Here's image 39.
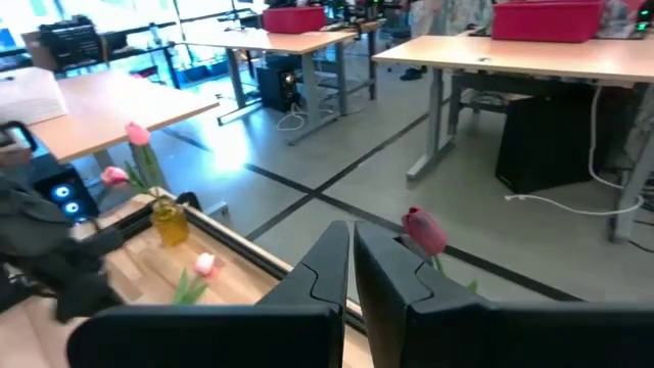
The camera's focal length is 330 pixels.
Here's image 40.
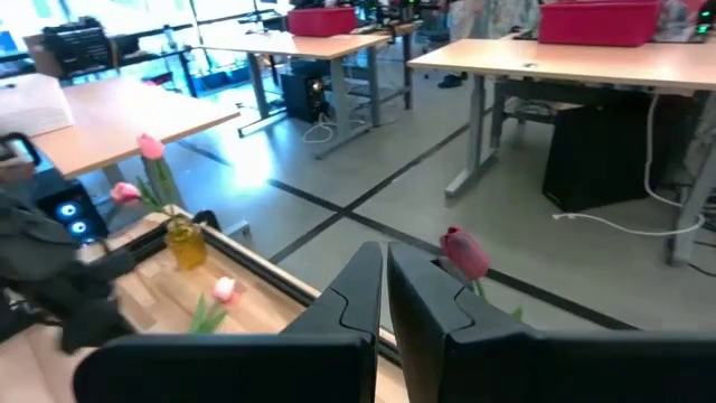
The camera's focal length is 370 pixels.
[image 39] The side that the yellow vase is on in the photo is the left.
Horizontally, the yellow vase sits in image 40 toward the left.
